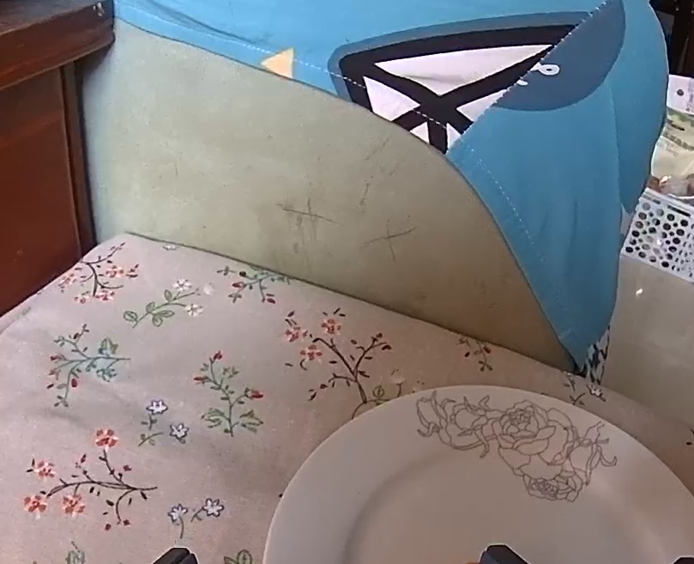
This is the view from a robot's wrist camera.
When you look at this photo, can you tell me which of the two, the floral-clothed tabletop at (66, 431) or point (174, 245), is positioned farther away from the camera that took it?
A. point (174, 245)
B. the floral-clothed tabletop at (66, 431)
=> A. point (174, 245)
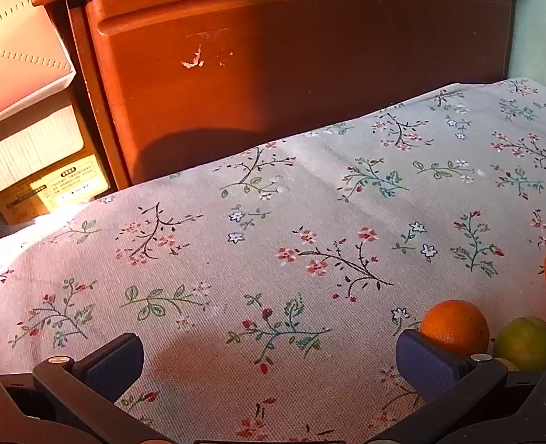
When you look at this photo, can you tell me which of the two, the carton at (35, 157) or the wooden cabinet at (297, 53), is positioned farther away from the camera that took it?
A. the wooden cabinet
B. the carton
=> B. the carton
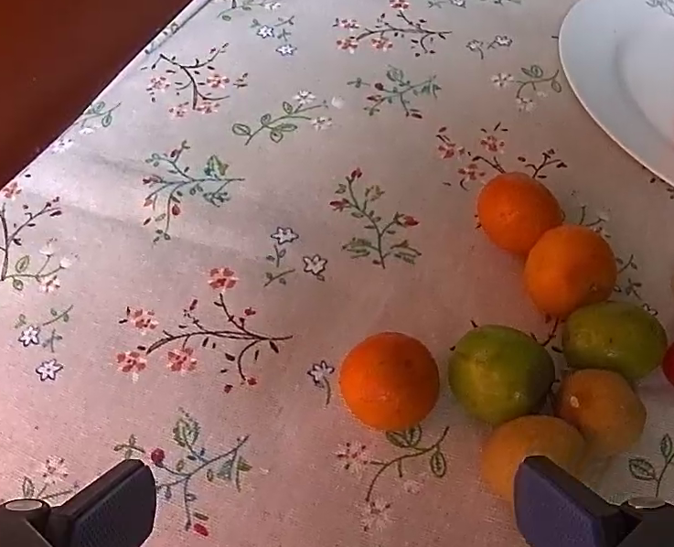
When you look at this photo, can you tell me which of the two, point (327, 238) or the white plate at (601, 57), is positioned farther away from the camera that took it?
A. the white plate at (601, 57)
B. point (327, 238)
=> A. the white plate at (601, 57)
